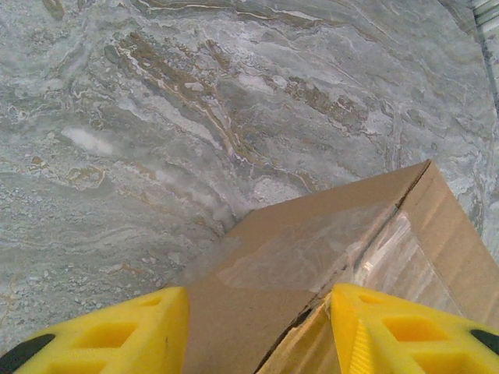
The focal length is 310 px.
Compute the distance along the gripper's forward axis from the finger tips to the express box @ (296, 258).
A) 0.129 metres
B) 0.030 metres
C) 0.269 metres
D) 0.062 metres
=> B) 0.030 metres
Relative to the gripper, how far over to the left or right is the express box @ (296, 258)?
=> Right: 0.016 metres.
